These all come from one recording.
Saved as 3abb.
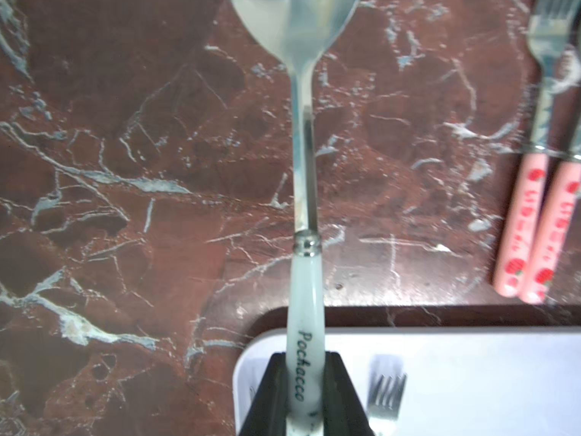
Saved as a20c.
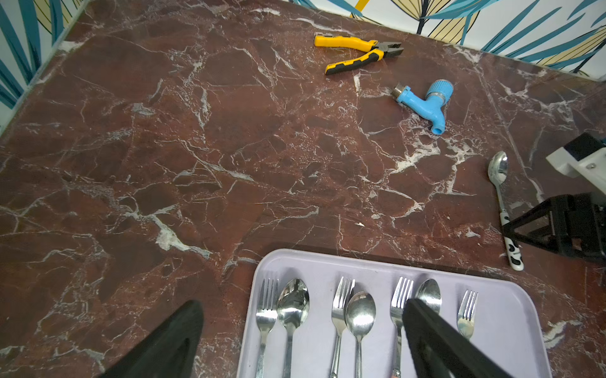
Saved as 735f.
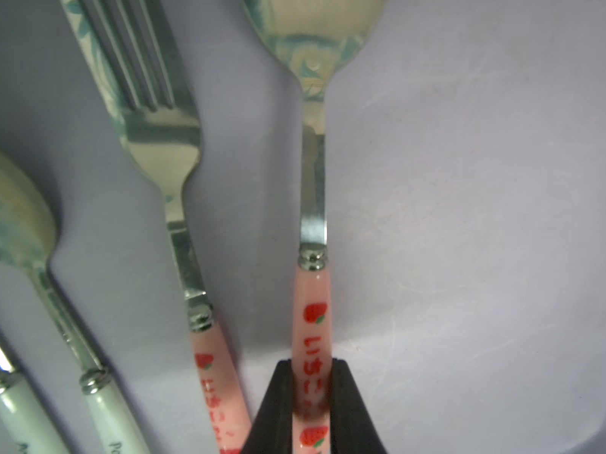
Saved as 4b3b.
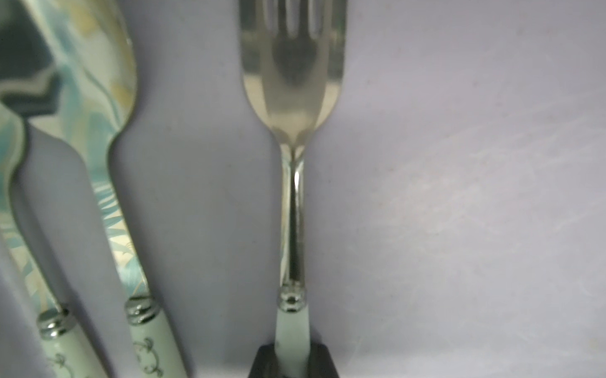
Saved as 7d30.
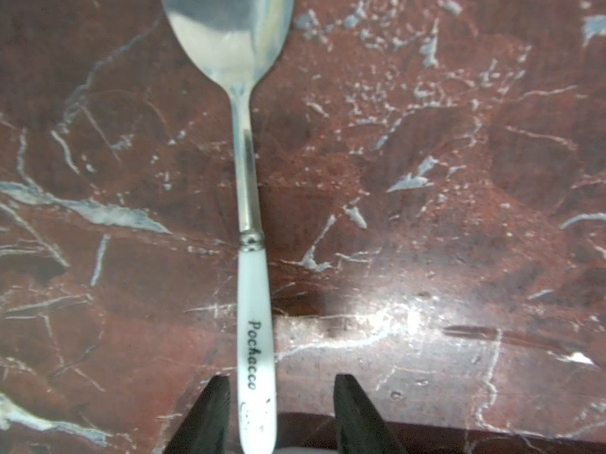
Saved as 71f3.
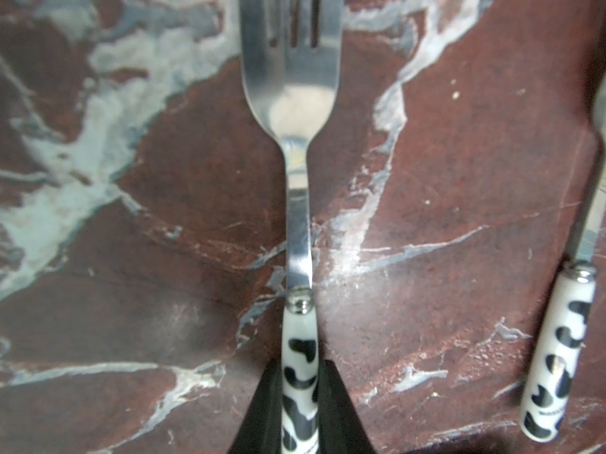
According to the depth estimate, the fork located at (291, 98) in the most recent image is 6.3 centimetres from the camera.
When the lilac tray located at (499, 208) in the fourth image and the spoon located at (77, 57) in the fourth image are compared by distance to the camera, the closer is the spoon.
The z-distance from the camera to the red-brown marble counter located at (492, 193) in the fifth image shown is 9.9 centimetres.
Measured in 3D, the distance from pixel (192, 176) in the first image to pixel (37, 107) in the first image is 9.4 centimetres.
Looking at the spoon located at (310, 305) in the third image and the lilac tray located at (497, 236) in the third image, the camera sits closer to the spoon.
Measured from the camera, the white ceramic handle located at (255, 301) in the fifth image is 9.7 centimetres away.
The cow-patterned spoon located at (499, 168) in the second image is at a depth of 35.4 centimetres.
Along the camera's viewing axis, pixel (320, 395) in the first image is 8.6 centimetres out.
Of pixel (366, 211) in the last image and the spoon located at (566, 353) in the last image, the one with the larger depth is the spoon located at (566, 353) in the last image.
